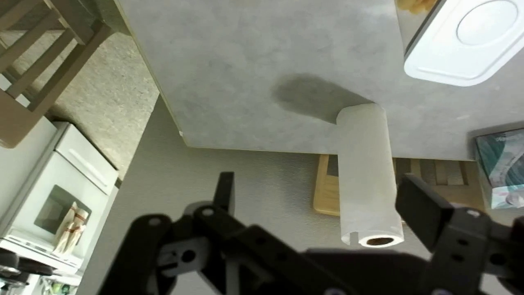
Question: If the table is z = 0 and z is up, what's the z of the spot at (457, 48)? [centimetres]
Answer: 16.3

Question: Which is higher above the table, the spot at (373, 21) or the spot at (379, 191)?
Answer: spot at (379, 191)

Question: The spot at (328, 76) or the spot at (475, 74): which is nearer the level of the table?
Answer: spot at (328, 76)

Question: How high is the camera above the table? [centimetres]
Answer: 46.7

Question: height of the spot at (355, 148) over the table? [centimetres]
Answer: 11.0

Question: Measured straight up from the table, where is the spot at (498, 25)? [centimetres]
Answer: 16.4

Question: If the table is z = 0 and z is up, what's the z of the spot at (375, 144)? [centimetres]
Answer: 10.4

